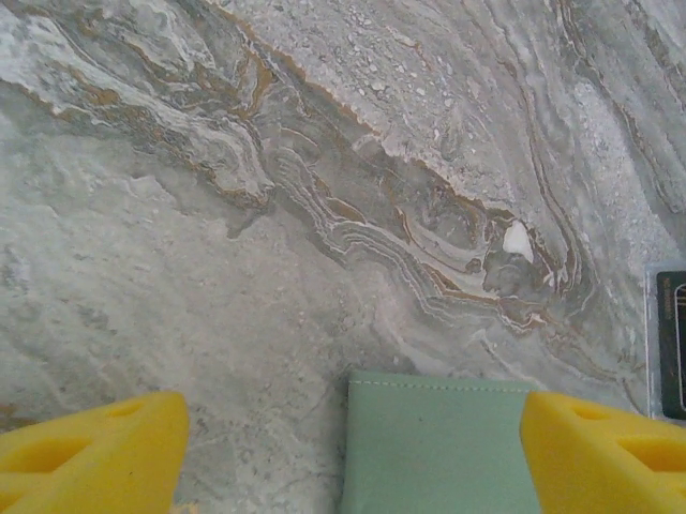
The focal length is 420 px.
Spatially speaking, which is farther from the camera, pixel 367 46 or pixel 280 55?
pixel 367 46

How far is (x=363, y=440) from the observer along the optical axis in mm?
136

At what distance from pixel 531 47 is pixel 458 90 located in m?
0.07

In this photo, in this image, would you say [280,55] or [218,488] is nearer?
[218,488]

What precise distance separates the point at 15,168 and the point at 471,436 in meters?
0.16

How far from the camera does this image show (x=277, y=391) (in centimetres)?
13.0

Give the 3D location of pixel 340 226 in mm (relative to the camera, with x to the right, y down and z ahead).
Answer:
(-3, -11, 150)

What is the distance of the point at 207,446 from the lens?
117 mm

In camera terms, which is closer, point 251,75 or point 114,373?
point 114,373

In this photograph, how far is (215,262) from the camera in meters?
0.13

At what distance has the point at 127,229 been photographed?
115mm

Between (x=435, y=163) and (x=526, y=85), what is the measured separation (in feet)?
0.29

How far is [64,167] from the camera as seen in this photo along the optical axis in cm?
10.9

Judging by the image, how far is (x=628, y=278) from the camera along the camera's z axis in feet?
0.80

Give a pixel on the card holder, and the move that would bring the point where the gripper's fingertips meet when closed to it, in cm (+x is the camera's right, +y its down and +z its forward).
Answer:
(441, 444), offset (3.0, 2.9, 5.0)

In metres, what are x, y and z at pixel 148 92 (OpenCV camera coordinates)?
(-0.059, -0.049, 0.123)

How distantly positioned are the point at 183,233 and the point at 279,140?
0.05 m

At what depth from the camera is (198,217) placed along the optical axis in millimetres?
125
